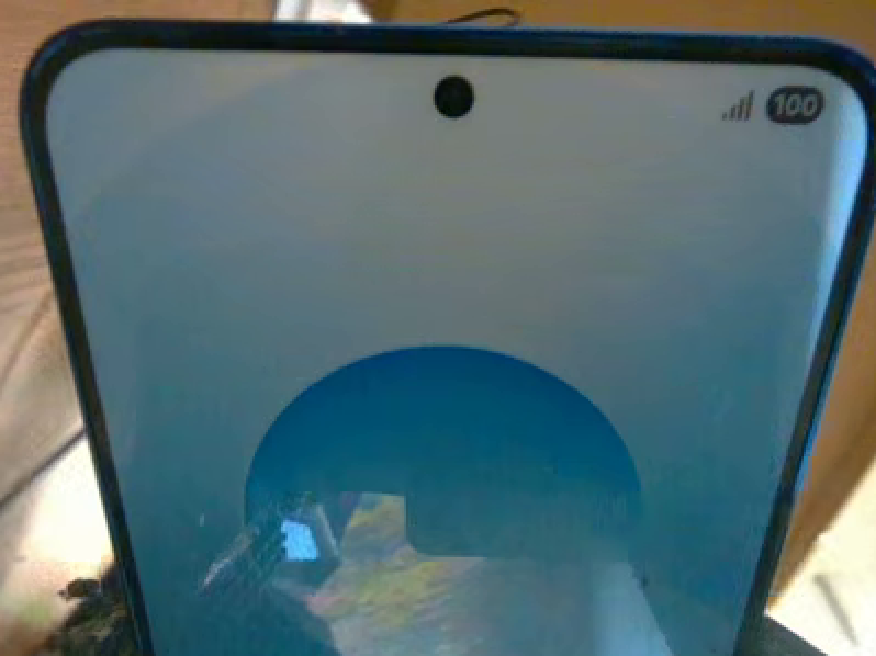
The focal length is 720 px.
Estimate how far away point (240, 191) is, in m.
0.066
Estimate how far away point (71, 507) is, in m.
0.464
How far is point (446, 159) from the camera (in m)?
0.065
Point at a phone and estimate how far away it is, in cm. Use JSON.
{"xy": [455, 255], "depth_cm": 6.9}
